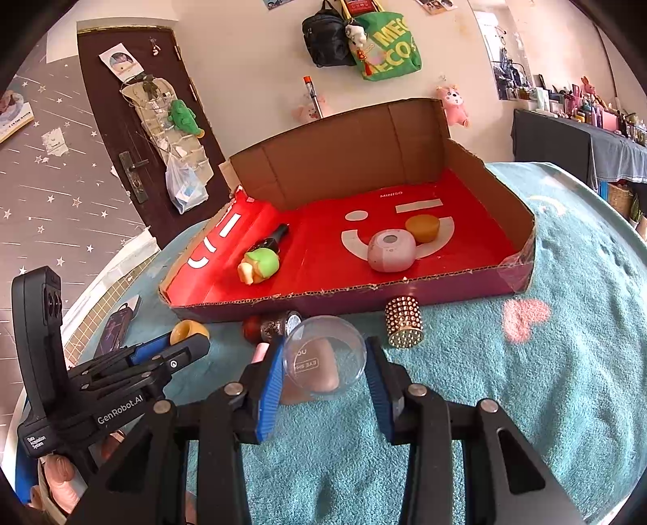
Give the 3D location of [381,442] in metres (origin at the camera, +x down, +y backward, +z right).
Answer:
(0.095, -0.121, 0.033)

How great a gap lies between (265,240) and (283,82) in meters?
1.267

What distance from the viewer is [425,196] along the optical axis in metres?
0.322

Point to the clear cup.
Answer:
(324, 358)

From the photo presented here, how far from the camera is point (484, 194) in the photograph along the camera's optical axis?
199mm

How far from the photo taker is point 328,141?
337mm

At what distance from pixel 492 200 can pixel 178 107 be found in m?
1.383

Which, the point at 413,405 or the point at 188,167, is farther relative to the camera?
the point at 188,167

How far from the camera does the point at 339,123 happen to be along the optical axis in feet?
1.028

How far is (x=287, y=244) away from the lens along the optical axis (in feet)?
1.079

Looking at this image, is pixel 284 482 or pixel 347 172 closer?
pixel 284 482

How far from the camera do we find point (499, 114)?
0.910 metres

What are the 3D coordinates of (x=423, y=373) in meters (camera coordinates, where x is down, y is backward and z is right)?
(0.061, -0.145, 0.065)

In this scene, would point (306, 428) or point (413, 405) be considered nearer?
point (413, 405)

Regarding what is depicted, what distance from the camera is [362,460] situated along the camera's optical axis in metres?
0.114

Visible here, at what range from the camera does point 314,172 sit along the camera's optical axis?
1.232ft

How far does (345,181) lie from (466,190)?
0.637ft

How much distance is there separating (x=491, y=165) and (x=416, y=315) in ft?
1.348
